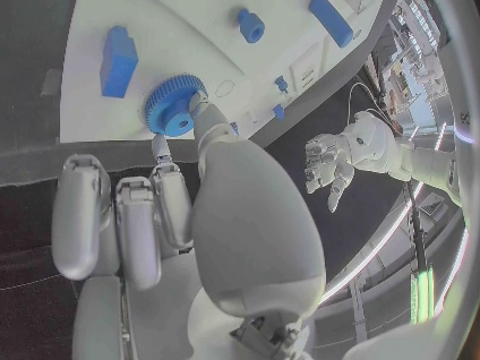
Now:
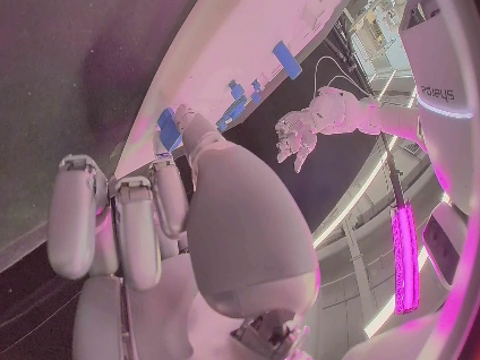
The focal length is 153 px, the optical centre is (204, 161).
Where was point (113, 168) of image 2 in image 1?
[57, 121]
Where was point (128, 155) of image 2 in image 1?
[71, 103]
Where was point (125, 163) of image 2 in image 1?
[71, 118]
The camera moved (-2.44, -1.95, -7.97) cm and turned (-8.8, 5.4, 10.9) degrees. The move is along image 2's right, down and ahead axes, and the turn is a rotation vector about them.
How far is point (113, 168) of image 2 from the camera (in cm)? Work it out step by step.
In image 1: (57, 121)
Lens distortion: too large to triangulate
Depth ≈ 14.8 cm
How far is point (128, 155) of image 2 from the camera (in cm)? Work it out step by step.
In image 1: (71, 103)
Lens distortion: too large to triangulate
Depth ≈ 14.3 cm
